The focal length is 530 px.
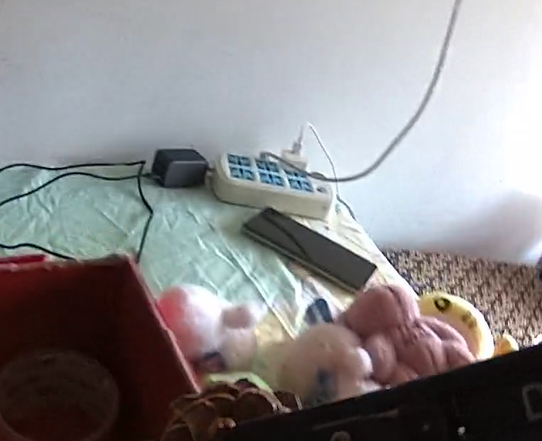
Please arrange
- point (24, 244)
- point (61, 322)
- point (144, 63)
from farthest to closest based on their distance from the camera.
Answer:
point (144, 63), point (24, 244), point (61, 322)

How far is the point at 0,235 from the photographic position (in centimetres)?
49.2

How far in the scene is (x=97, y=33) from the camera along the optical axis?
0.652 meters

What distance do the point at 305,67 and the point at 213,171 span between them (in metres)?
0.193

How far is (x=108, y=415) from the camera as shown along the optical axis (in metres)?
0.294

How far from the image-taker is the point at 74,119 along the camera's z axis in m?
0.705

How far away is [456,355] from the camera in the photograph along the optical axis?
39.4 centimetres

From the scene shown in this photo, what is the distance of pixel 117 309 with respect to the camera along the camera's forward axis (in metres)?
0.308

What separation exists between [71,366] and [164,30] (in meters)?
0.498

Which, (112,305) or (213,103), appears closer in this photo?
(112,305)

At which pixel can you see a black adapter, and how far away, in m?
(179, 166), 0.653 m

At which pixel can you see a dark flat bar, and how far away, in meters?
[310, 247], 0.604 meters

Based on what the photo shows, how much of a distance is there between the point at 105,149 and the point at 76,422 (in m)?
0.494

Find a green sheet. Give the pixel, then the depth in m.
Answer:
(69, 208), 0.562 m

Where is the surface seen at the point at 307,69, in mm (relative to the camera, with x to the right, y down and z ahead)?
(50, -209, 703)

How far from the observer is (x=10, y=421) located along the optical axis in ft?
0.943

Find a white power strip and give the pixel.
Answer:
(275, 183)

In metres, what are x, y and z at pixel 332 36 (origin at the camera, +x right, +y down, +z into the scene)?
(0.083, -0.254, 0.686)

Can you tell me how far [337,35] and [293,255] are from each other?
31.9cm

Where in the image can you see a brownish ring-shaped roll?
[55, 414]

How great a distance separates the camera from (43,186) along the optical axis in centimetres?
59.1

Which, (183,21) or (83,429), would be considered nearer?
(83,429)
